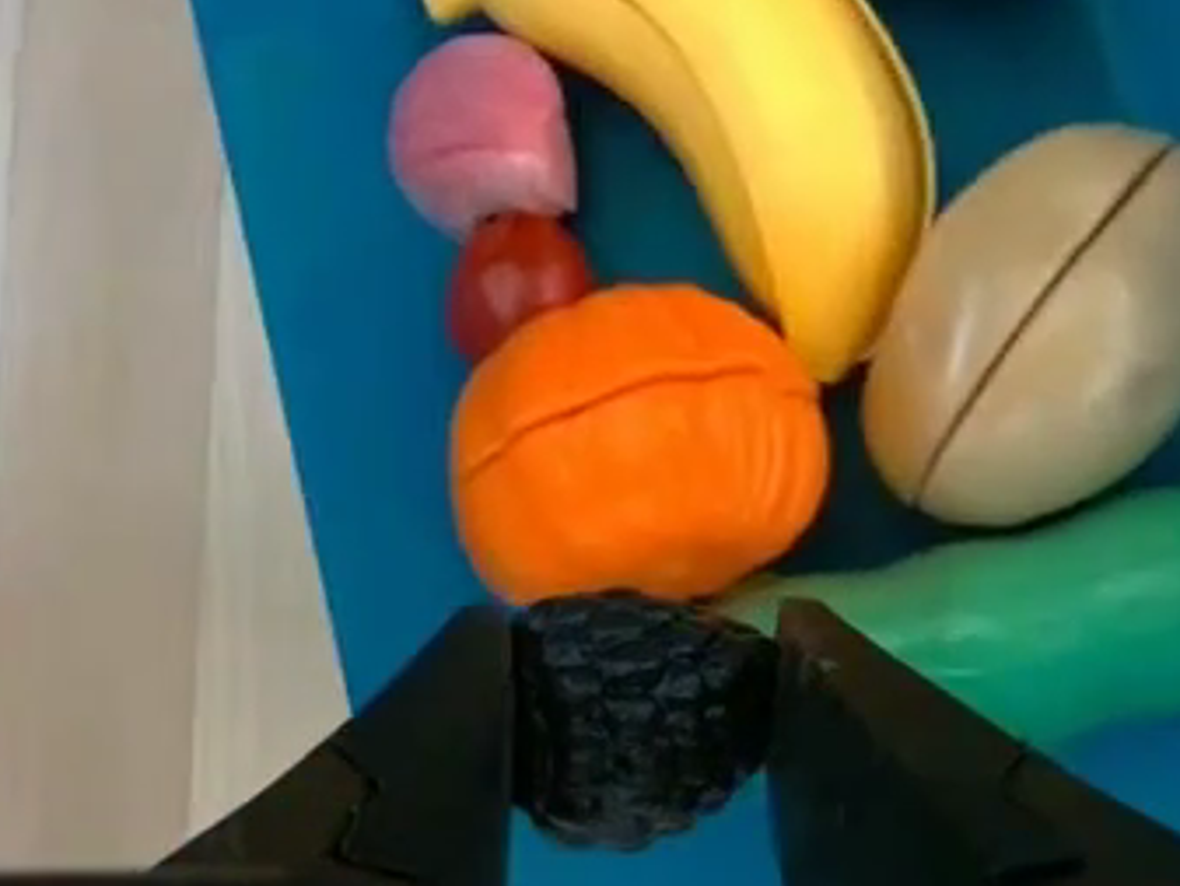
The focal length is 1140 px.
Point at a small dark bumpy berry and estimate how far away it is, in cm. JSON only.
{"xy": [639, 712], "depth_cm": 9.1}
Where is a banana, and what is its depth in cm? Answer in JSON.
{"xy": [723, 50], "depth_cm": 14.8}
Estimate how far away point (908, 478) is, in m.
0.141
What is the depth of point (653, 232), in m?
0.182
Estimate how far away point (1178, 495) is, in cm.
13.9
